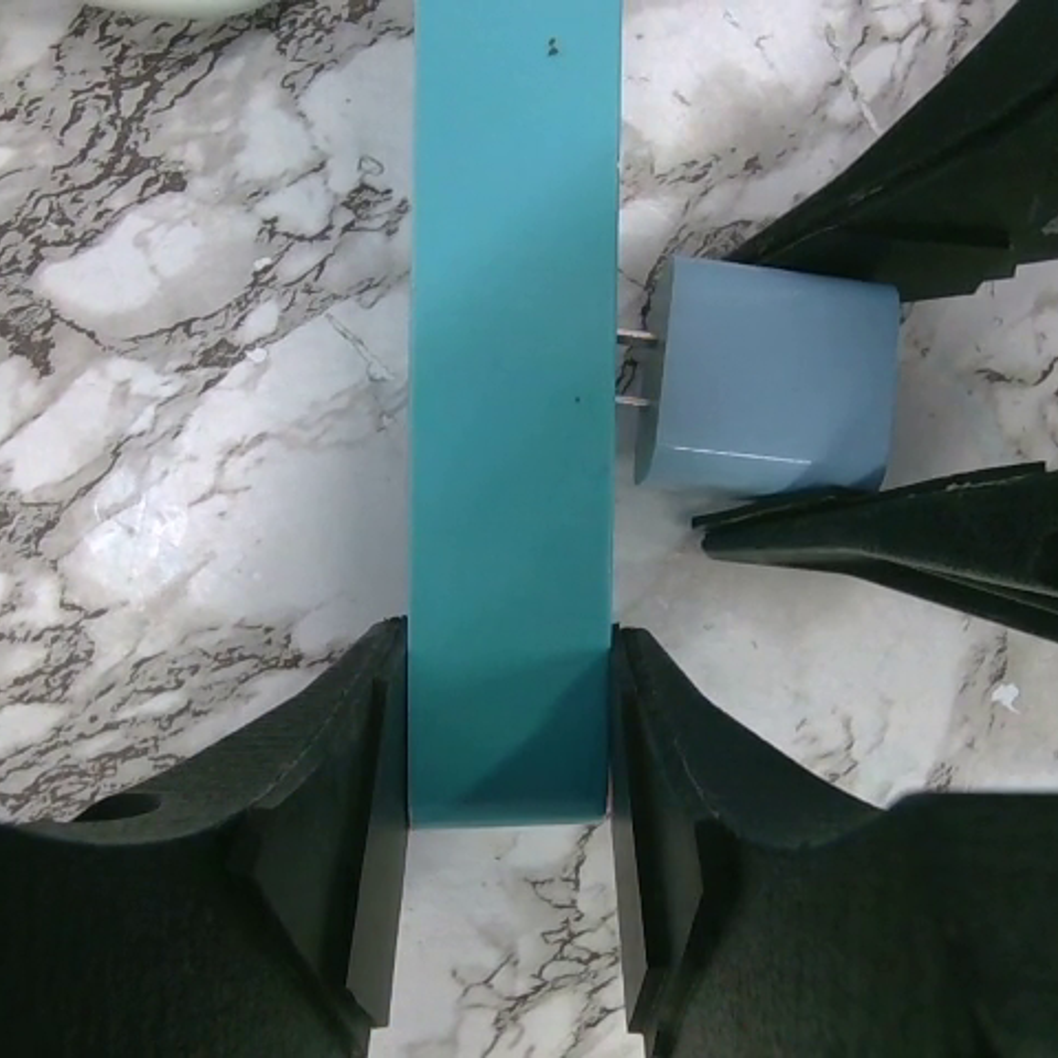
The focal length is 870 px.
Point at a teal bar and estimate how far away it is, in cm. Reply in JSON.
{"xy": [516, 78], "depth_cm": 12.6}
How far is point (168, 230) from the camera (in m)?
0.163
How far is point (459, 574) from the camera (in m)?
0.128
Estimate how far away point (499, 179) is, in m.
0.127
